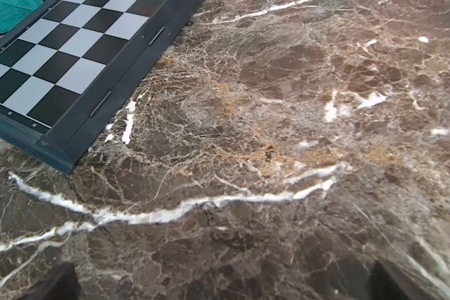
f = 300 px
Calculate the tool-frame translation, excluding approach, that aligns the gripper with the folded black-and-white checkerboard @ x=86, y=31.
Move 10.9 centimeters left and 2.8 centimeters up.

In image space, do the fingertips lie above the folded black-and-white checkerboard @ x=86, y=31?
No.

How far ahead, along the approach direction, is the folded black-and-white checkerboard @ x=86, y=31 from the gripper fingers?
Estimated 18.3 centimeters.

